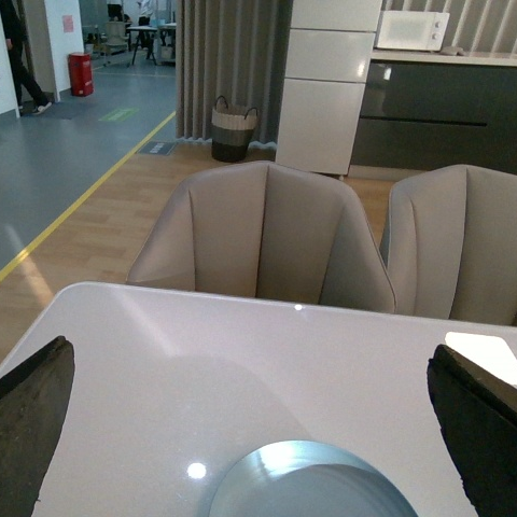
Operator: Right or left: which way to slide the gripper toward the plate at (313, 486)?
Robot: Right
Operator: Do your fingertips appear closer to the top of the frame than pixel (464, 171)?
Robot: No
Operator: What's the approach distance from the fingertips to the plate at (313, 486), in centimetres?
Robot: 18.7 cm
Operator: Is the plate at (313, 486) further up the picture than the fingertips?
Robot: No
